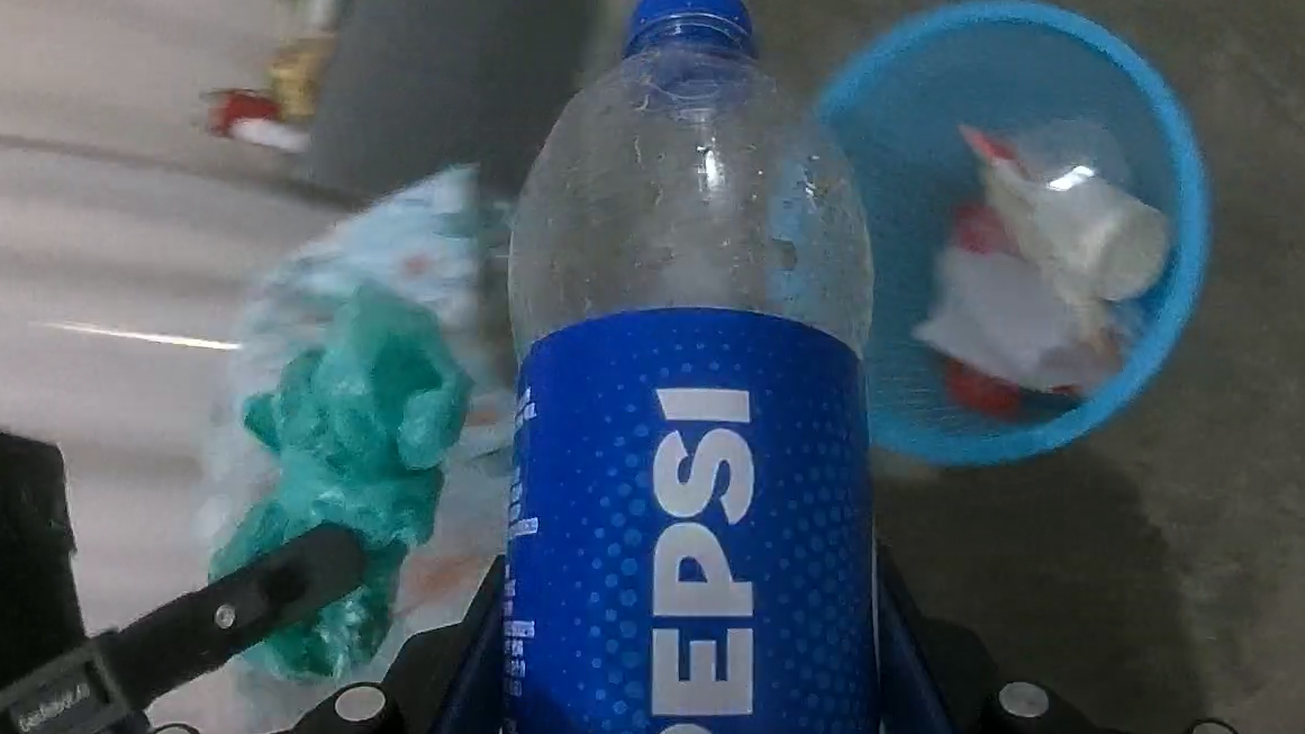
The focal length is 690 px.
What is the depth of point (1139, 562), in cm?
41.5
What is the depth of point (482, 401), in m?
0.48
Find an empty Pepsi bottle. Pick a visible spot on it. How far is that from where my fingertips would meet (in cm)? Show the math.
Where the fingertips would meet: at (692, 589), depth ≈ 12.9 cm
Empty Pepsi bottle: at (694, 499), depth ≈ 9.2 cm
Forward = object depth - fingertip depth = 9.2 - 12.9 = -3.7 cm
Right of the fingertips ≈ 0.0 cm
Down from the fingertips ≈ -2.3 cm
Straight-line distance = √(forward² + right² + down²) = √((-3.7)² + 0.0² + (-2.3)²) = 4.4 cm
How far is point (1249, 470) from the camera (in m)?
0.36
